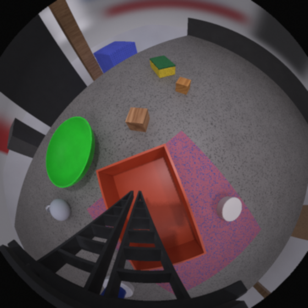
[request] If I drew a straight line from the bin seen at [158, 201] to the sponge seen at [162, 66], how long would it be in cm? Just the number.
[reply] 36.1
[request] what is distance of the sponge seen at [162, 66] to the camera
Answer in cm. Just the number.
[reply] 26.7
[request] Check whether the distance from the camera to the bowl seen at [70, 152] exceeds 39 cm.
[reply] no
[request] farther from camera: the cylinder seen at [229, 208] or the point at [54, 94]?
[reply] point at [54, 94]
